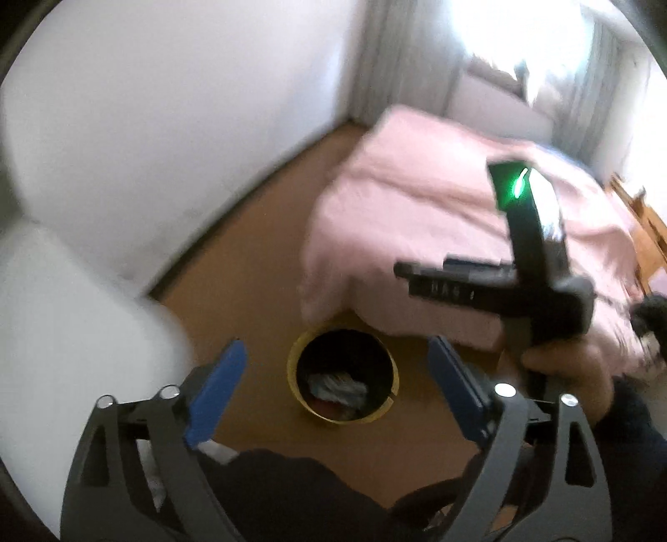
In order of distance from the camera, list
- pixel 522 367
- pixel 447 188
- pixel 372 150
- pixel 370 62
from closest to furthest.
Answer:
1. pixel 522 367
2. pixel 447 188
3. pixel 372 150
4. pixel 370 62

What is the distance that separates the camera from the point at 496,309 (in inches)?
5.45

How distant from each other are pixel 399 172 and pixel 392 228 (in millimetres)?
349

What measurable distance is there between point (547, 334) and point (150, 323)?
25.8cm

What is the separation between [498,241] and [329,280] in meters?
0.583

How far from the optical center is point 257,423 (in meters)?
0.632

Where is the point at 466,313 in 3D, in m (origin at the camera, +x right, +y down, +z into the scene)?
(0.315, 0.101, 0.547)

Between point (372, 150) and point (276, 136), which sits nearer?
point (372, 150)

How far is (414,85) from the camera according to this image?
2.041 m

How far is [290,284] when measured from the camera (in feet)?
3.265

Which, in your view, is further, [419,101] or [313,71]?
[419,101]

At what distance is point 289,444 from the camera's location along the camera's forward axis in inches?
23.85

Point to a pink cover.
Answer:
[438,217]

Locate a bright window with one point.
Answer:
(542, 63)

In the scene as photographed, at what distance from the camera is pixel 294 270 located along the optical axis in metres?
1.043

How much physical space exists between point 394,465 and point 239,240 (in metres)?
1.079

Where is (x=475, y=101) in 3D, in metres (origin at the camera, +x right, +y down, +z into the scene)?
(1.470, -1.769, 1.942)

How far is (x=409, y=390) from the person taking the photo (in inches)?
30.01

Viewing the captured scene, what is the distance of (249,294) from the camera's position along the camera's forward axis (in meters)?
0.932
